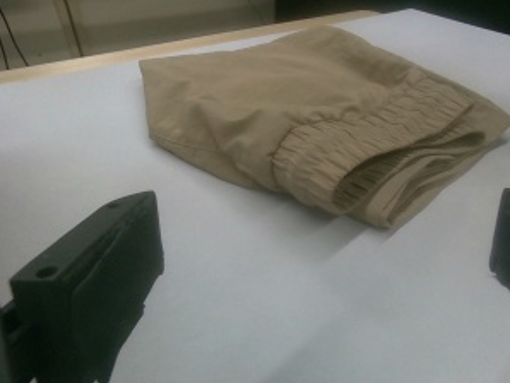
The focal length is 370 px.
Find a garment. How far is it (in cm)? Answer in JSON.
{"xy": [315, 118], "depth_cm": 23.6}
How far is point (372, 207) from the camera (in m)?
0.209
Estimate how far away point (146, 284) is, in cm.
8.7
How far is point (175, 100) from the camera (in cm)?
28.3
